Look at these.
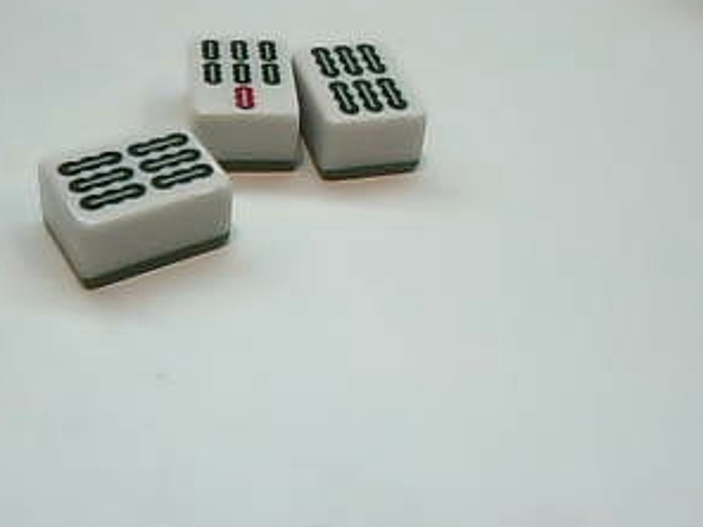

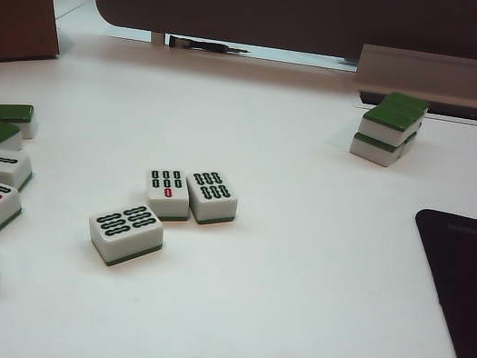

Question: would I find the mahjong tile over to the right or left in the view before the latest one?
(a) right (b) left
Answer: b

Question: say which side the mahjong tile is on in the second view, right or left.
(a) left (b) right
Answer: a

